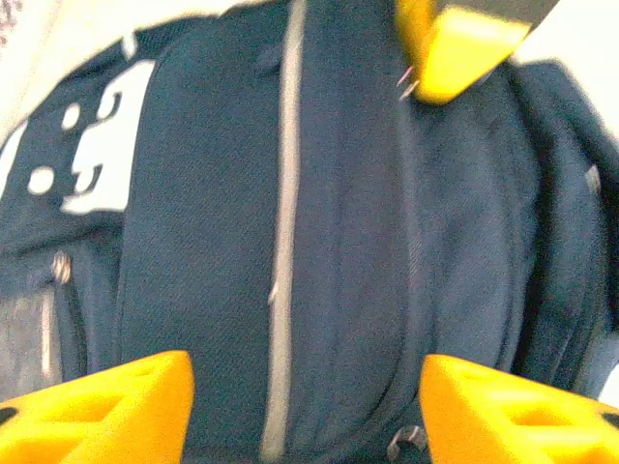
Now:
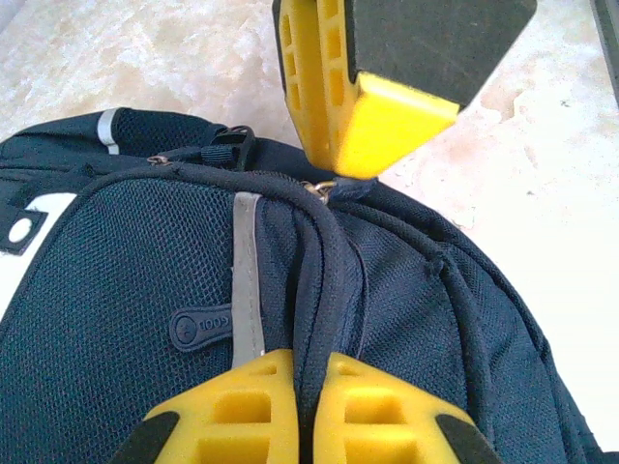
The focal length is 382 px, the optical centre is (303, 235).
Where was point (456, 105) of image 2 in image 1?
moved
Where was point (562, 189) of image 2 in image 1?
out of view
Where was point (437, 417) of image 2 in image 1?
on the gripper
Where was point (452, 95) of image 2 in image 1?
moved
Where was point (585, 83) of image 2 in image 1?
out of view
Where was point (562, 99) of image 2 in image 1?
out of view
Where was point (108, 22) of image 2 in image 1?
out of view
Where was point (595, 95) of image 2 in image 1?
out of view
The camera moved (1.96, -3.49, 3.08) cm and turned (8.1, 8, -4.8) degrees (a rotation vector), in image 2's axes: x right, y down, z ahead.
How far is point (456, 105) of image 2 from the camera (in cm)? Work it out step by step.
In image 1: it moved, so can't triangulate
Estimated depth ≈ 10.8 cm
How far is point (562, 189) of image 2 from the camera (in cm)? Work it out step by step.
In image 1: out of view, so can't triangulate
Estimated depth ≈ 24.1 cm
